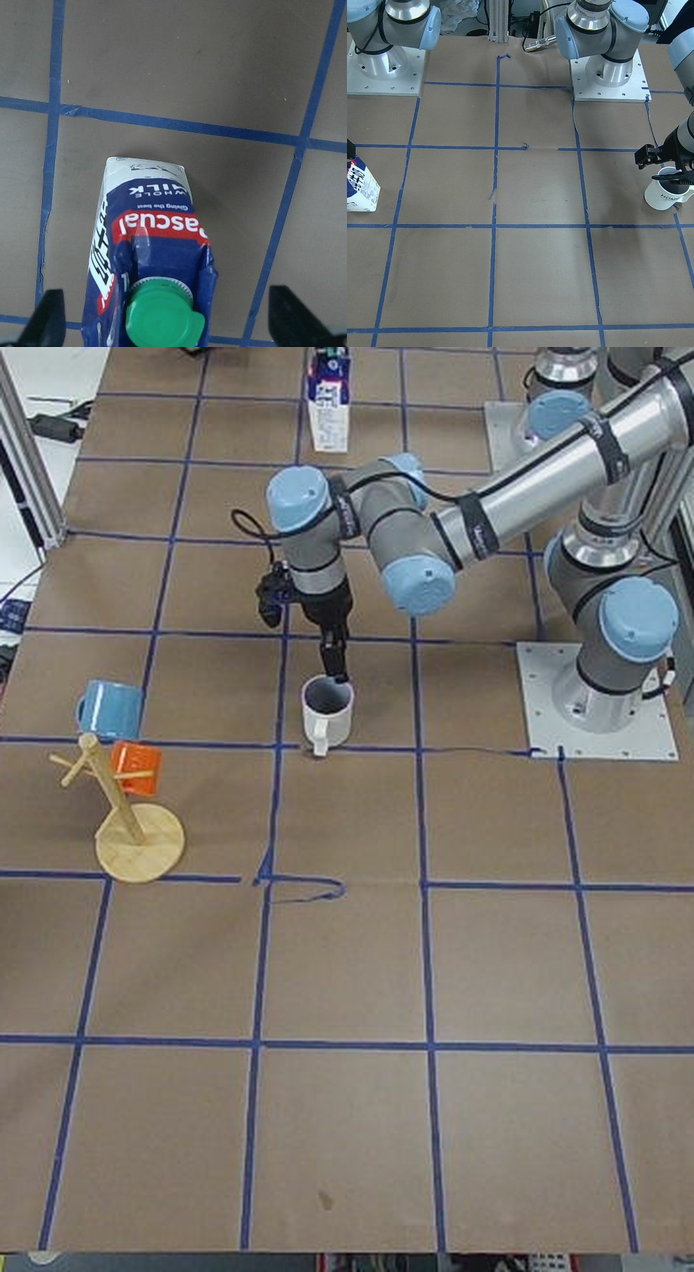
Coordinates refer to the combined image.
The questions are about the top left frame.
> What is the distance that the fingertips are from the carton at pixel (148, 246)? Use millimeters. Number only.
24
